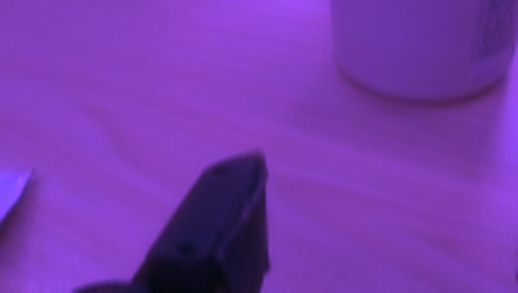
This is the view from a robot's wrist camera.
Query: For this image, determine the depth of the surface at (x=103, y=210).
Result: 184 millimetres
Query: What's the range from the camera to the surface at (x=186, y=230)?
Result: 77 millimetres
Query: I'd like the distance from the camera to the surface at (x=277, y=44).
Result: 249 millimetres
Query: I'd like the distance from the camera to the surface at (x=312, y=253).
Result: 161 millimetres
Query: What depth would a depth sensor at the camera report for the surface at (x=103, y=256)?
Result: 171 millimetres
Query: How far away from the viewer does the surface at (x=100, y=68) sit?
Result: 248 millimetres
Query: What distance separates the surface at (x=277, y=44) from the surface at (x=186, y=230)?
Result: 181 millimetres
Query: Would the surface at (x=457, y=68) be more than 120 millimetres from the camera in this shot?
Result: Yes
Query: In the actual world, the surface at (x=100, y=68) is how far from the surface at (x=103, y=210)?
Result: 83 millimetres
